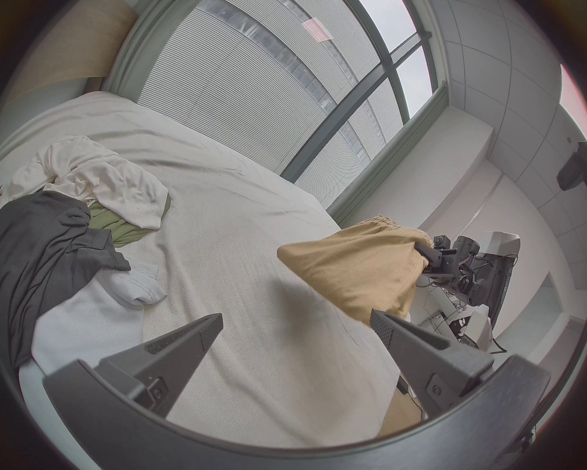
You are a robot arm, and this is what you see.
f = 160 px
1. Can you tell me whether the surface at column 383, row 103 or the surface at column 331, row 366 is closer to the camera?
the surface at column 331, row 366
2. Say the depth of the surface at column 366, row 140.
1.51 meters
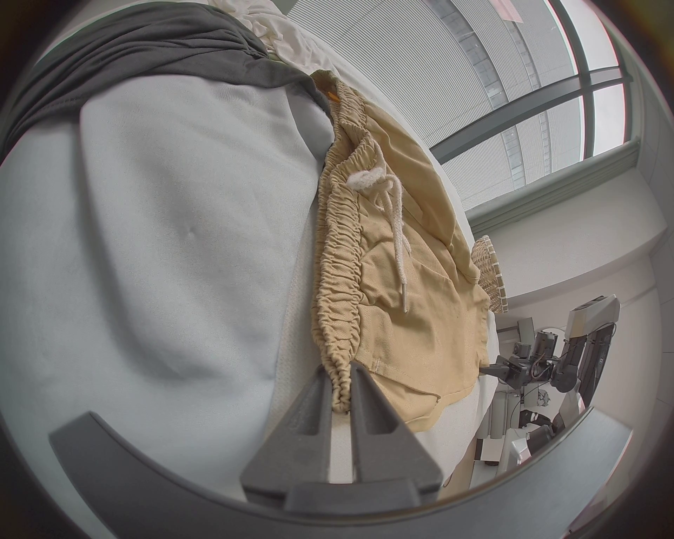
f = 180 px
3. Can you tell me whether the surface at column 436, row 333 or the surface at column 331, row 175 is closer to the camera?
the surface at column 331, row 175
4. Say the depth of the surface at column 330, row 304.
0.09 meters
